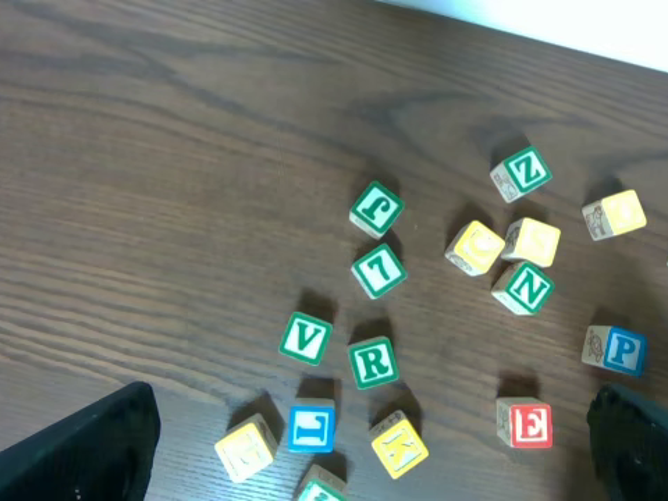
Between the point at (420, 43) and the point at (283, 341), the greater distance from the camera belongs to the point at (420, 43).
Measured from the camera, the point at (390, 84) is 38.0cm away.
In camera coordinates, the point at (561, 238) has a depth of 36.0cm.
In the real scene, the point at (283, 341) and the point at (390, 84) are separated by 22.9cm, point to point.
From the lens, the point at (100, 340) is about 35.1cm away.
